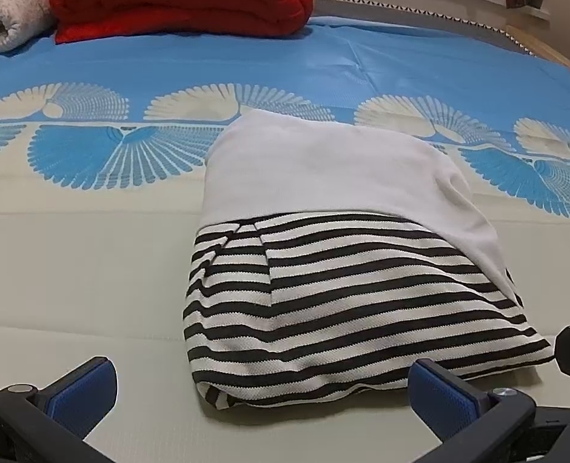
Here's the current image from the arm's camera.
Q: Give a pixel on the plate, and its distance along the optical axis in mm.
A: I can't spot any plate.
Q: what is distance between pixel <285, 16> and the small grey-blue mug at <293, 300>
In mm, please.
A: The camera can't see the small grey-blue mug from here.
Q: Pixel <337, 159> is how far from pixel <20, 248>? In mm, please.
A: 301 mm
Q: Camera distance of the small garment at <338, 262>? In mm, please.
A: 299 mm
